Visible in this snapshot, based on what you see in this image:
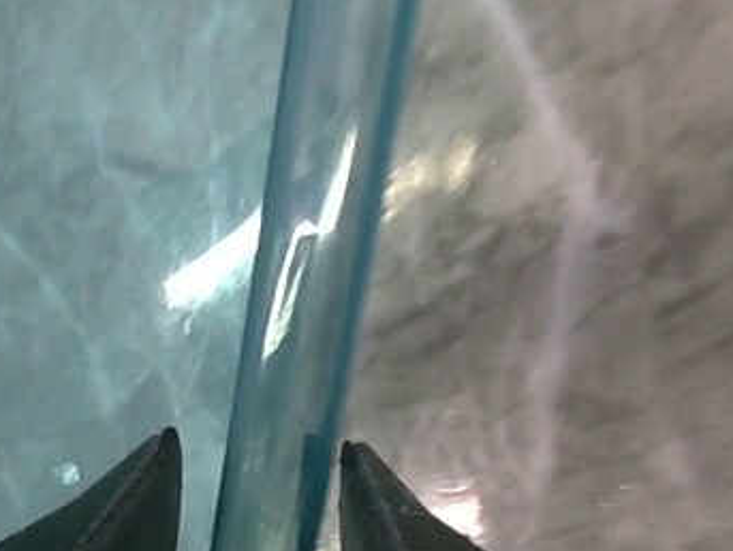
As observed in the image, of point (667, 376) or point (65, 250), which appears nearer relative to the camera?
point (667, 376)

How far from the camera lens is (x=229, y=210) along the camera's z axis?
0.633ft

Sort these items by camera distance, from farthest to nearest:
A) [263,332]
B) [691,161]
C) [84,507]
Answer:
[263,332]
[691,161]
[84,507]

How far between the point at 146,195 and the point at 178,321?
0.031m

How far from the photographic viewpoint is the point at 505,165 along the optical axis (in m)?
0.179

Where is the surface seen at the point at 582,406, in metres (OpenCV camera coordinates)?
(0.046, 0.029, 0.183)

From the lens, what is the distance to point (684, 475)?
0.180m

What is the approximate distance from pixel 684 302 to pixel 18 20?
162 millimetres

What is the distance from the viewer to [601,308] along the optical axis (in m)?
0.179

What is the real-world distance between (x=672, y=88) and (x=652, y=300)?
4.1 cm

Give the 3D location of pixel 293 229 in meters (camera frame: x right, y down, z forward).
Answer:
(-0.017, -0.010, 0.190)

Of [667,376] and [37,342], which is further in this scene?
[37,342]

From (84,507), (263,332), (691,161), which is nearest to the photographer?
(84,507)

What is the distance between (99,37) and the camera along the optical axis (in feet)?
0.634

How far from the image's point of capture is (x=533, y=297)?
0.181 m

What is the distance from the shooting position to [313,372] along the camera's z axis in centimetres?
19.4

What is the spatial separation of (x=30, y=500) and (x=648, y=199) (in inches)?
6.75

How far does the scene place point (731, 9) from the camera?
167 millimetres

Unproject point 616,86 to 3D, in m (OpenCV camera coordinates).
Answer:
(0.049, -0.037, 0.173)

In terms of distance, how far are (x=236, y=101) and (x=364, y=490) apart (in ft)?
0.344

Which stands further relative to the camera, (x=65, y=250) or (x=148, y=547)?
(x=65, y=250)

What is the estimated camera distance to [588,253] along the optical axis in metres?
0.178
